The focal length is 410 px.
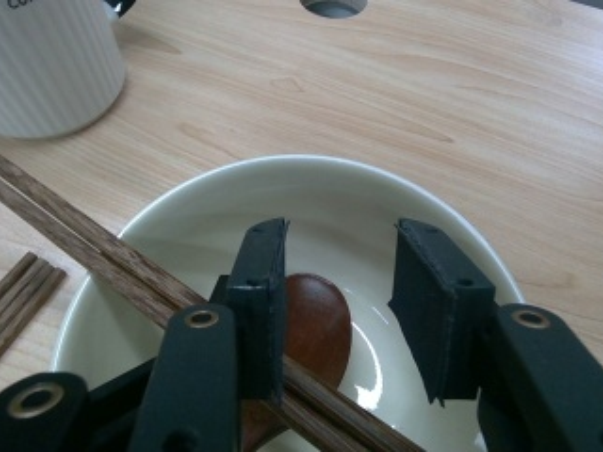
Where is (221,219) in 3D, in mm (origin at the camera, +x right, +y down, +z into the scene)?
(-26, -2, 135)

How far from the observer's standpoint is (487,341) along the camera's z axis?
0.231 ft

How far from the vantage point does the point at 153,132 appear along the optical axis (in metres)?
0.225

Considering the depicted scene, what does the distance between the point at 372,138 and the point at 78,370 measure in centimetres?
17.9

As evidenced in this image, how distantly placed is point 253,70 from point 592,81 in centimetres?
21.7

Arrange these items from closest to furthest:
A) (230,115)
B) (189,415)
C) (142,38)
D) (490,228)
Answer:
(189,415) → (490,228) → (230,115) → (142,38)

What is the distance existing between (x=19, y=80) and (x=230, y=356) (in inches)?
7.51

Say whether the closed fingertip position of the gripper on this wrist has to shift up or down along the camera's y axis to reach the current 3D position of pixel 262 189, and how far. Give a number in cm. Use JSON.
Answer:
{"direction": "up", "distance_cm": 1.8}

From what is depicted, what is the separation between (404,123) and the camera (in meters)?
0.235

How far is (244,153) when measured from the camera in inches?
8.64

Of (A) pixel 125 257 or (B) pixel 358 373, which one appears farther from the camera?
(B) pixel 358 373

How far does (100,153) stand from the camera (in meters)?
0.216

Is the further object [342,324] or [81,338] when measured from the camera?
[342,324]

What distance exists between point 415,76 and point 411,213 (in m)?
0.159

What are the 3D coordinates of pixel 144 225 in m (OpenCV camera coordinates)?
(-0.045, 0.000, 0.118)

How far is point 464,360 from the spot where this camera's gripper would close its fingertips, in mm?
46

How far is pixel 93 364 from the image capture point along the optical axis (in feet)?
0.347

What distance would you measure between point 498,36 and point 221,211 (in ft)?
0.826

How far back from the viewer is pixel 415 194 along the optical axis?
0.126 metres

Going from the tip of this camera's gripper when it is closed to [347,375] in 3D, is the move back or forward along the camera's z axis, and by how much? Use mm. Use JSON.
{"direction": "forward", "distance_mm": 52}

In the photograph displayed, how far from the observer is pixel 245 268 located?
0.079m

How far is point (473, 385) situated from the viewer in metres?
0.076

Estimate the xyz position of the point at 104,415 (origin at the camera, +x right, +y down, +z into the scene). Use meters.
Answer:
(-0.030, 0.029, 0.062)

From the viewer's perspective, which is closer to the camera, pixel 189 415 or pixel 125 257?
pixel 189 415

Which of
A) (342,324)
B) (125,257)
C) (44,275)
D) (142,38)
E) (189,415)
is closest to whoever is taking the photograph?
(189,415)

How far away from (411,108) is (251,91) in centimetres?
9.5

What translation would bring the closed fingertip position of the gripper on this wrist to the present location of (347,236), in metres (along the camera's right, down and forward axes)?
(0.007, -0.003, 0.036)
